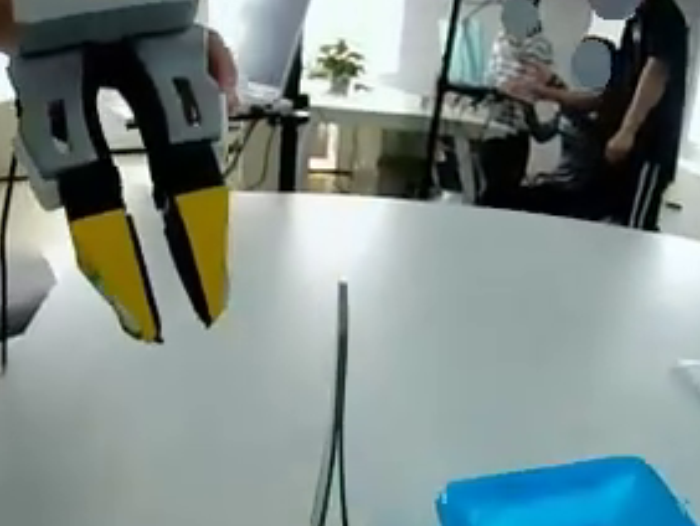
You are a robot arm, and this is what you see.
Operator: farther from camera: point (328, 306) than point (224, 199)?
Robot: Yep
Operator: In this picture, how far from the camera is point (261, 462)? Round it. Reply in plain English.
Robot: That's 27 cm.
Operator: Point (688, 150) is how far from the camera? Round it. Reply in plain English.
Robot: It's roughly 405 cm from the lens.
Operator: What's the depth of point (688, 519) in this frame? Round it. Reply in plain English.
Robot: Looks like 19 cm.
